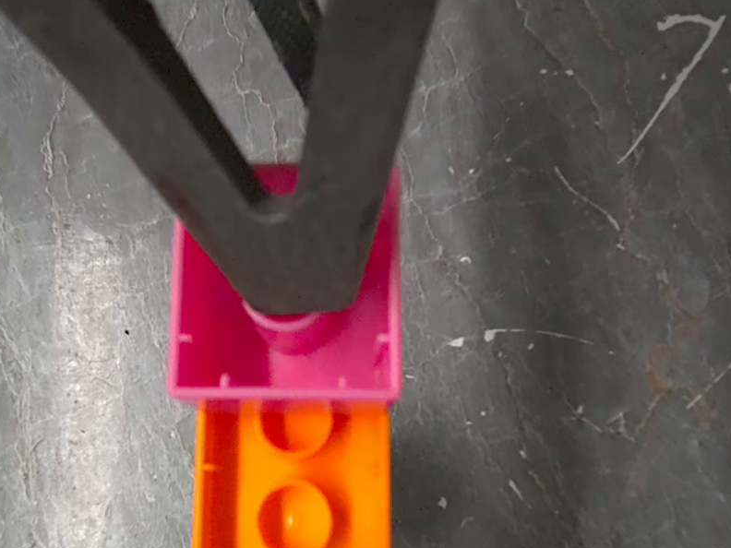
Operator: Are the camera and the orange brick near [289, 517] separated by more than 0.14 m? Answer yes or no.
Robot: No
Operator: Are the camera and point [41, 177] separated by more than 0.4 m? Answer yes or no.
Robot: No
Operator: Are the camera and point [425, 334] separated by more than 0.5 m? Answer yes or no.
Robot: No
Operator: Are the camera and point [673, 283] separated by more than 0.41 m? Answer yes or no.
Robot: No
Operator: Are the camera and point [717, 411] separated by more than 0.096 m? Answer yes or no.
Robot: Yes
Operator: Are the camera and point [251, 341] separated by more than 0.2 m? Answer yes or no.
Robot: No
